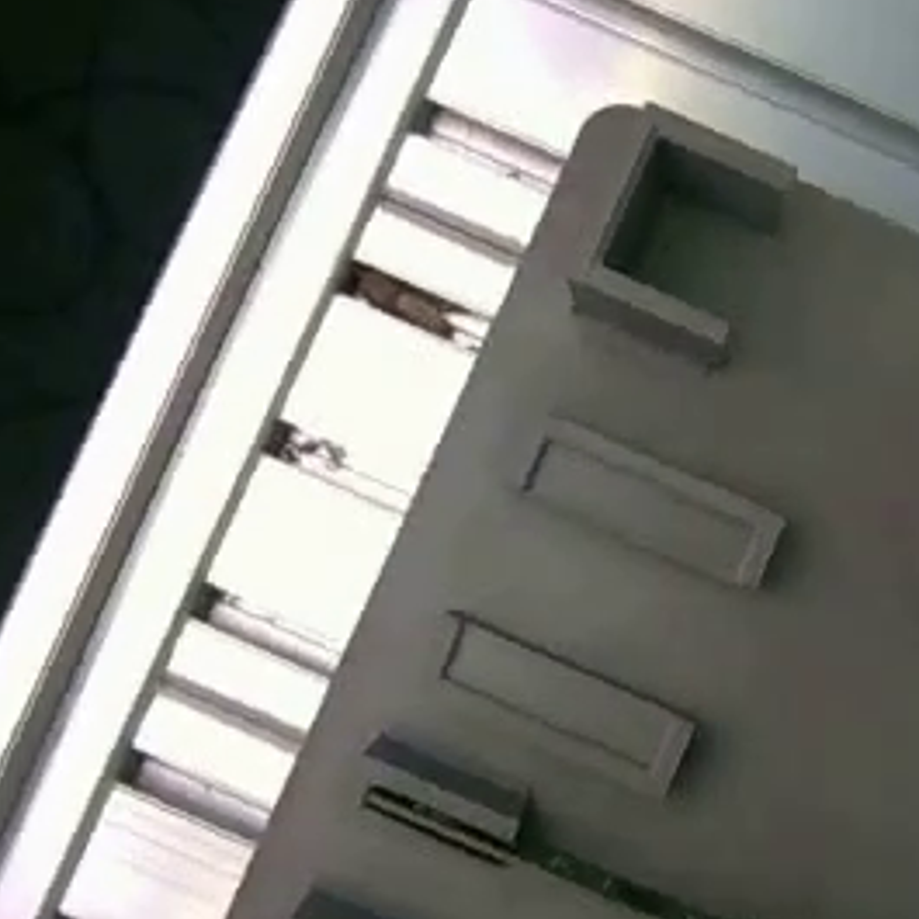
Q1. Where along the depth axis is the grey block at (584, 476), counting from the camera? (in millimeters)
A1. Roughly 292 millimeters from the viewpoint.

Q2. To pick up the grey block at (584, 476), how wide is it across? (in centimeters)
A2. Approximately 1.9 centimeters.

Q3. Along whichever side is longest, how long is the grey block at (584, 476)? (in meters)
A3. About 0.053 meters, I think.

